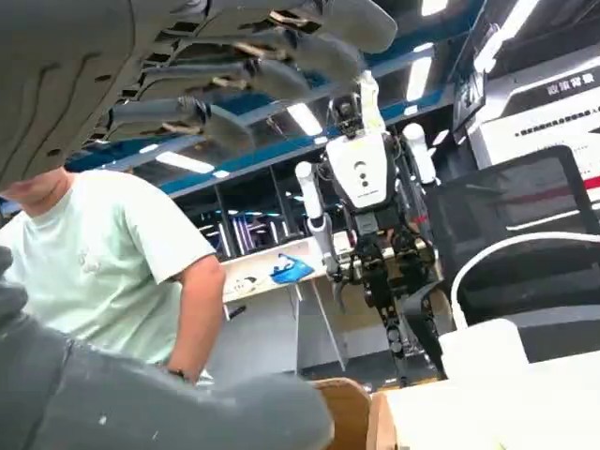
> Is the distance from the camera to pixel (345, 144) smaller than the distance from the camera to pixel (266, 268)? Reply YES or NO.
YES
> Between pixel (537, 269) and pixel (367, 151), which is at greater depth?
pixel (367, 151)
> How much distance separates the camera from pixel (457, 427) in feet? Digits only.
1.1
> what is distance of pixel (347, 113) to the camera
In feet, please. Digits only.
8.1
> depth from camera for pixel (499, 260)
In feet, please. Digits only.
4.4
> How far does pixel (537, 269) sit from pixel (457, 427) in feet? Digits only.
3.6
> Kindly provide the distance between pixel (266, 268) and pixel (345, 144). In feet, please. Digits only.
4.4
